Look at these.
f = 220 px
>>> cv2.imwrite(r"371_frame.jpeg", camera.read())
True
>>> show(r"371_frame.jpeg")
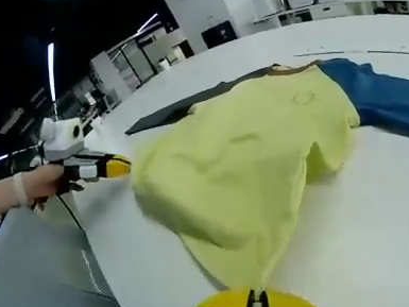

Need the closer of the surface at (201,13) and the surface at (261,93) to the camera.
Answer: The surface at (261,93)
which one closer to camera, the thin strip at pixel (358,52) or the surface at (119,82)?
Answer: The thin strip at pixel (358,52)
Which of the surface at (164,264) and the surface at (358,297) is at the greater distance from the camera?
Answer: The surface at (164,264)
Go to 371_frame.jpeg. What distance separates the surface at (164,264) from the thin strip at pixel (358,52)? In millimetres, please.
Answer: Approx. 486 mm
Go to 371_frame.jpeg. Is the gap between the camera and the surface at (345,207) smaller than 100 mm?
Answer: No
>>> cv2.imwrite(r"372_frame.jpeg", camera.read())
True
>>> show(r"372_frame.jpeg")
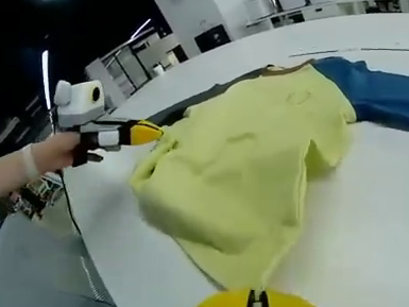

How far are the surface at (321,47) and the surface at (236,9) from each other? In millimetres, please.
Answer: Approx. 2681 mm
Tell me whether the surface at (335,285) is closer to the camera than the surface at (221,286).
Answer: Yes
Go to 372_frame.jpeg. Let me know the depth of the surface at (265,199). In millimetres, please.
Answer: Approx. 160 mm
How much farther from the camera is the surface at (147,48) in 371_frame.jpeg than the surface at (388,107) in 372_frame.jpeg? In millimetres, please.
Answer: 5260 mm
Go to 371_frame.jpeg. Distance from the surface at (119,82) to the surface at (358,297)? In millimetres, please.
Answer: Approx. 6387 mm
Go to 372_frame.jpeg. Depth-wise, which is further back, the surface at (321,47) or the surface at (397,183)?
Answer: The surface at (321,47)
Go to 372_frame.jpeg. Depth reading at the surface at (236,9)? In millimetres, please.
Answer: Approx. 2529 mm
